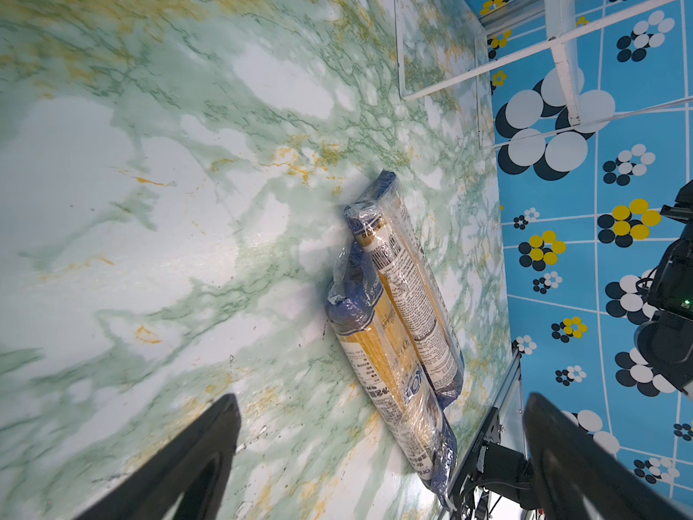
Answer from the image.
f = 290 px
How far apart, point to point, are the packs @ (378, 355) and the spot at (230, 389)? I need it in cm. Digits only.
11

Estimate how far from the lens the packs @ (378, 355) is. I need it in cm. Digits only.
24

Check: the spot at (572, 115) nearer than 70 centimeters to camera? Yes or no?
yes

